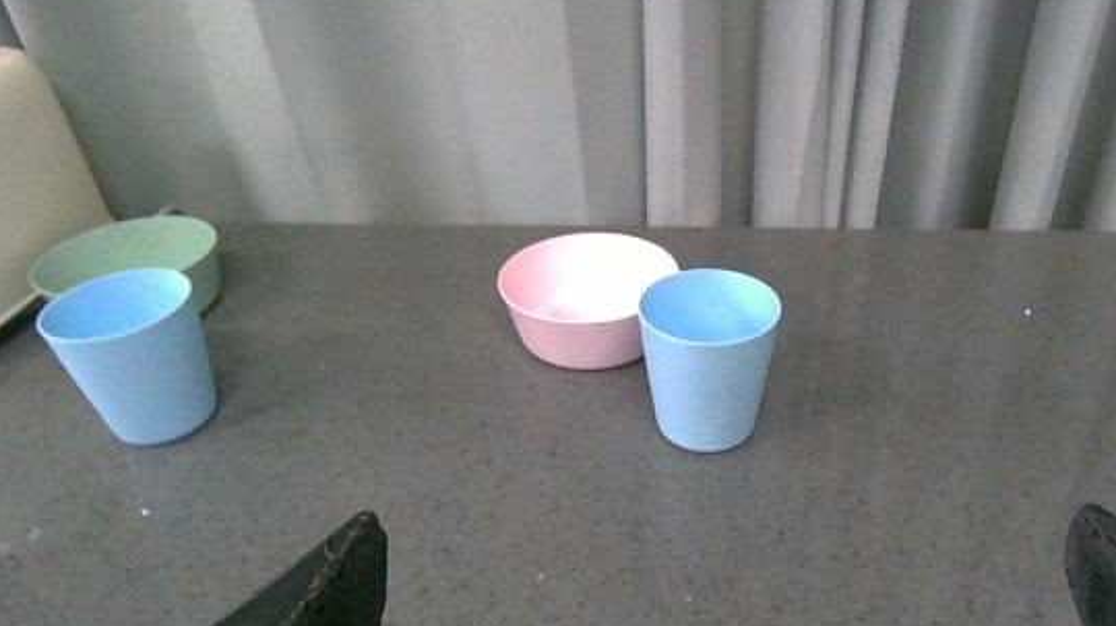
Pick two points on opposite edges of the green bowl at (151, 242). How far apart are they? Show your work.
Physical span ≈ 12.0 cm
Edge pixels: (48, 251), (217, 265)
Span in the image = √((217 − 48)² + (265 − 251)²) = 170 px
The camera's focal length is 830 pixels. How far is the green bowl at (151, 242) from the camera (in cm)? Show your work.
Depth = focal length × physical span / span in the image = 830 × 12.0 / 170 = 58.6 cm
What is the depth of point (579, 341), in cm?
51.2
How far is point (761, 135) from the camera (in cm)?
67.3
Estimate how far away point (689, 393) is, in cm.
43.7
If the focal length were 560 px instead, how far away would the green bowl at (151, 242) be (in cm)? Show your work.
Depth = focal length × physical span / span in the image = 560 × 12.0 / 170 = 39.5 cm
